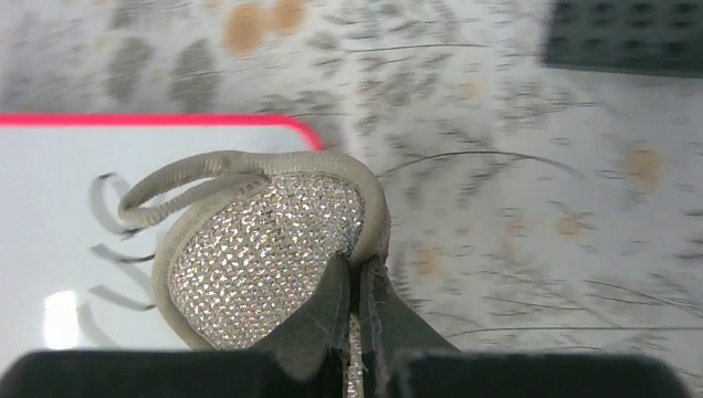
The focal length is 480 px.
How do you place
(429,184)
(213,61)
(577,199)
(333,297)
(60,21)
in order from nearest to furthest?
(333,297)
(577,199)
(429,184)
(213,61)
(60,21)

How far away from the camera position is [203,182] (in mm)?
146

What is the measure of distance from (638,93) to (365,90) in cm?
14.6

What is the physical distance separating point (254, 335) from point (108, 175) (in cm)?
14.4

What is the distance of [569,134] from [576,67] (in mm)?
32

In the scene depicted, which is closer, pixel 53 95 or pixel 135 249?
pixel 135 249

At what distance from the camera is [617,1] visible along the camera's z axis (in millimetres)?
215

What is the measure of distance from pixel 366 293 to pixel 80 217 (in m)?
0.19

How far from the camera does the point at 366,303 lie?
0.10 m

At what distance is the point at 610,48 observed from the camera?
0.709 feet

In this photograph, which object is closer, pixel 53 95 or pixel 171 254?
pixel 171 254

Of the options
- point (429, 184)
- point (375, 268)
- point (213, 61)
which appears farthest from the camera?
point (213, 61)

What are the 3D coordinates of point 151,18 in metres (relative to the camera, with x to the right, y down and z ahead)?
(-0.168, -0.152, 0.406)

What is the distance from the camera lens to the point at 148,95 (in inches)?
15.91

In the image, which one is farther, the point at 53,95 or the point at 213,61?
the point at 53,95

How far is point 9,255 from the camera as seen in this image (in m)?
0.23

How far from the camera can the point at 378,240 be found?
0.445ft

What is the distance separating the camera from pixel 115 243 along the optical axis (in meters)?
0.24

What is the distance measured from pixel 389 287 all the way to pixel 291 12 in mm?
262

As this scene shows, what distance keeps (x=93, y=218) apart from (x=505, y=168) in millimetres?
212

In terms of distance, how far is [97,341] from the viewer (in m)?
0.24

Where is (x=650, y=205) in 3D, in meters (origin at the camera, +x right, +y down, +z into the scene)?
(0.135, 0.003, 0.211)

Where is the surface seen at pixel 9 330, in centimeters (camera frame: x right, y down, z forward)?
(-16.4, 6.3, 22.9)
